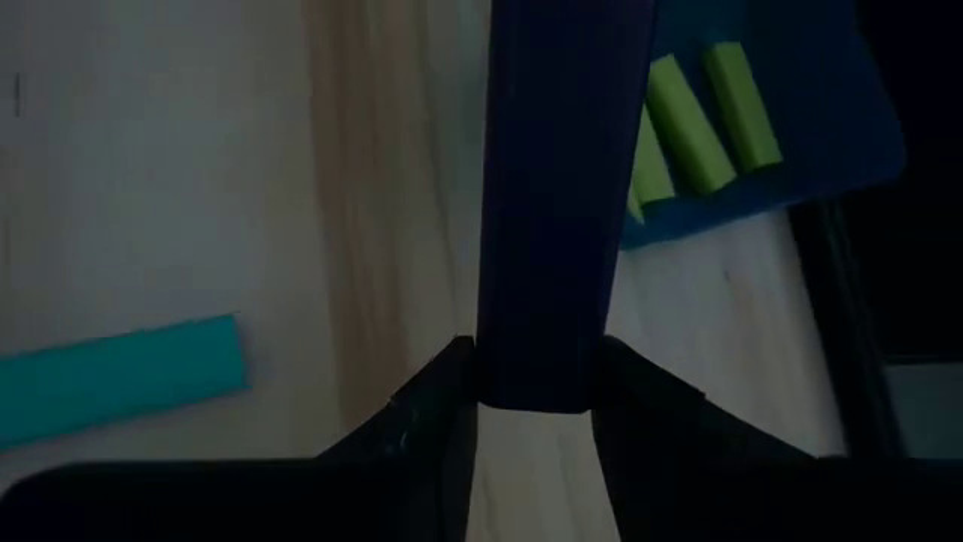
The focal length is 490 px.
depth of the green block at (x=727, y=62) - 27.7 cm.
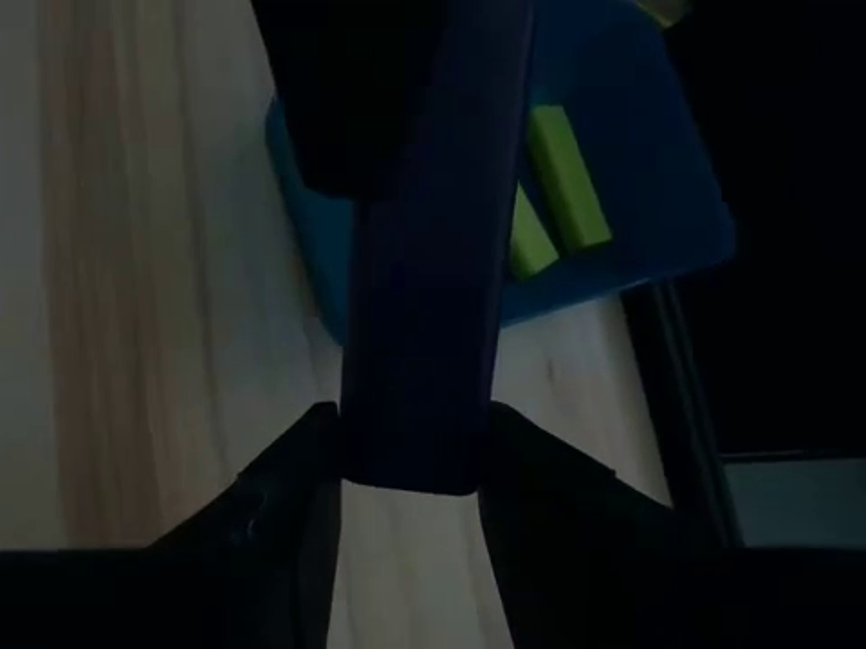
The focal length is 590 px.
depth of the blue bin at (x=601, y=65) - 28.3 cm.
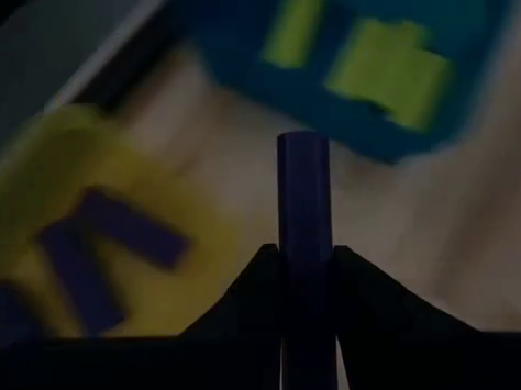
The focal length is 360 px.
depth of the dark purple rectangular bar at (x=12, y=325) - 20.8 cm.
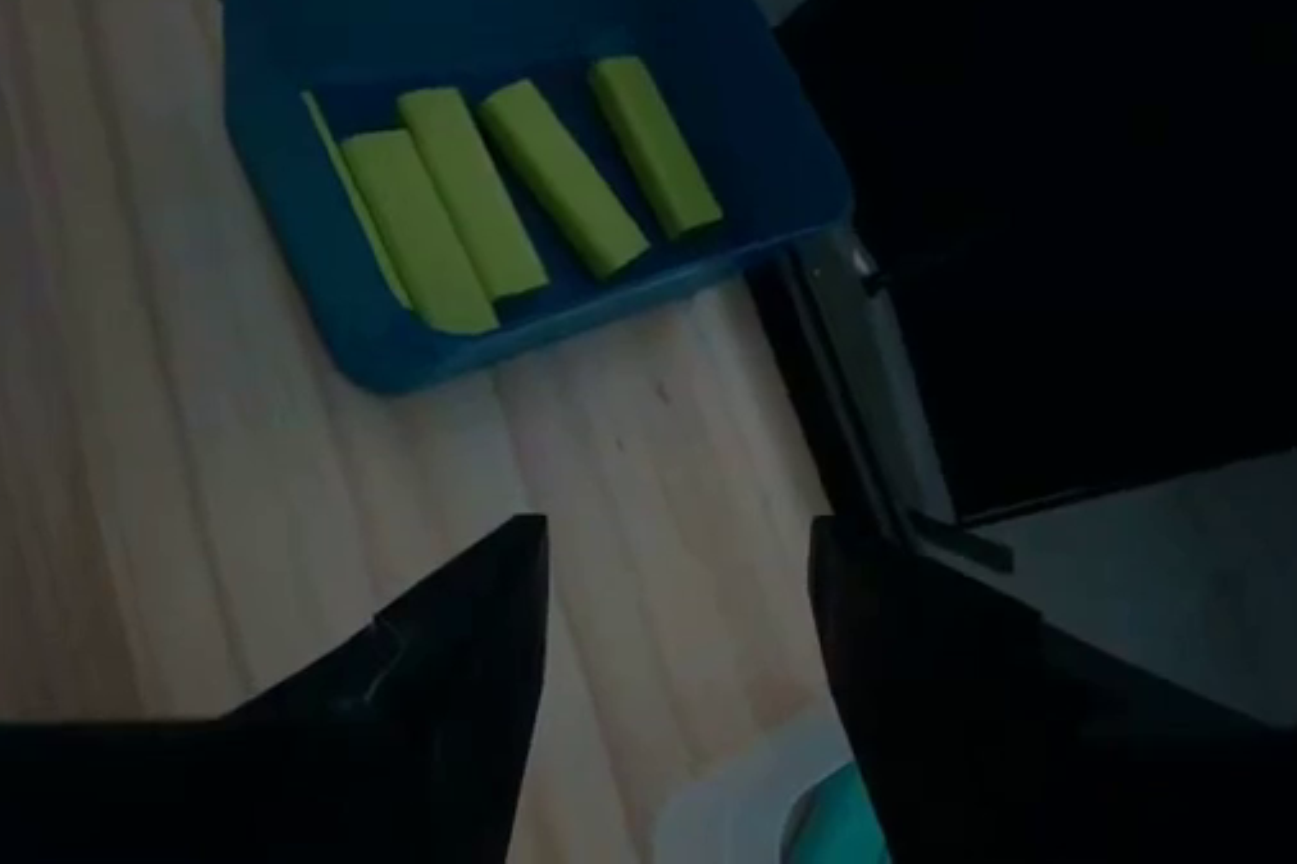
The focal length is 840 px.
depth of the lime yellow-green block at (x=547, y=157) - 29.5 cm.
